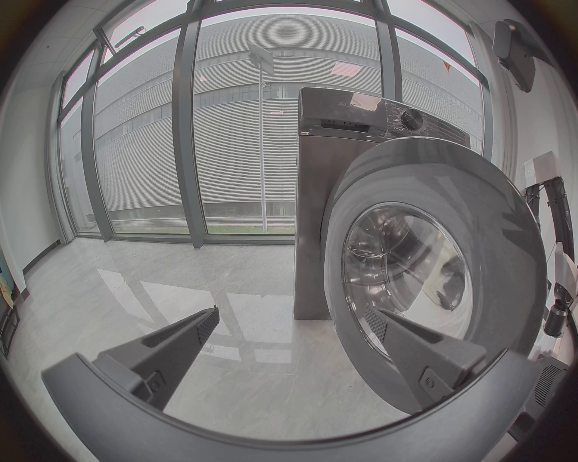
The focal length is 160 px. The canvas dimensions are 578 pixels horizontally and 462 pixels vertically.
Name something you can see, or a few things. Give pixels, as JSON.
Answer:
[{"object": "door", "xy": [433, 265]}]

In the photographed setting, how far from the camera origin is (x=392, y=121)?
0.294 meters

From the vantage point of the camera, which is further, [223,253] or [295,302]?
[223,253]

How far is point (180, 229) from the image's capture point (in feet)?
4.185

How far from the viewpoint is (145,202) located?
115.1 cm

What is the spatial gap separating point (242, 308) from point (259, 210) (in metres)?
0.748

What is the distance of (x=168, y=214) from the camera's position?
1.210 m

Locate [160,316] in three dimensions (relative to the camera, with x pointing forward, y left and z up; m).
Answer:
(0.599, 0.658, -0.440)

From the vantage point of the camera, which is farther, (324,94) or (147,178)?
(147,178)

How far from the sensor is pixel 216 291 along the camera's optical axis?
2.657 feet

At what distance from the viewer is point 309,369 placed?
459 millimetres

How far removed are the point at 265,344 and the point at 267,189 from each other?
38.59 inches

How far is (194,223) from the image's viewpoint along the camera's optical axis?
1131 millimetres

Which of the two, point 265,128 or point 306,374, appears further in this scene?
point 265,128

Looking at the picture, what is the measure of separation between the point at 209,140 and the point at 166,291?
1.064 metres

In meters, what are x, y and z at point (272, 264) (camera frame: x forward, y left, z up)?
(1.049, 0.107, -0.226)

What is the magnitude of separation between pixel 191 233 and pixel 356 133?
127.9cm

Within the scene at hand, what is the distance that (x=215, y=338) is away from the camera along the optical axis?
21.81 inches
